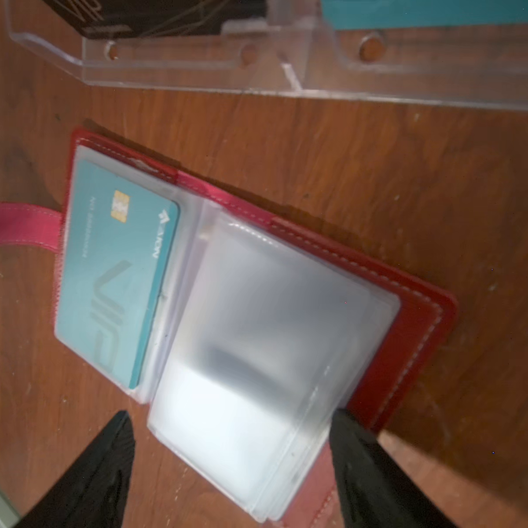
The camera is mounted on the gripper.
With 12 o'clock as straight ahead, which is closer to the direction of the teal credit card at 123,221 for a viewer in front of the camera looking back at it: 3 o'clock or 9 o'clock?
3 o'clock.
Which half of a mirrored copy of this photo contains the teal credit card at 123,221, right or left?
Right.
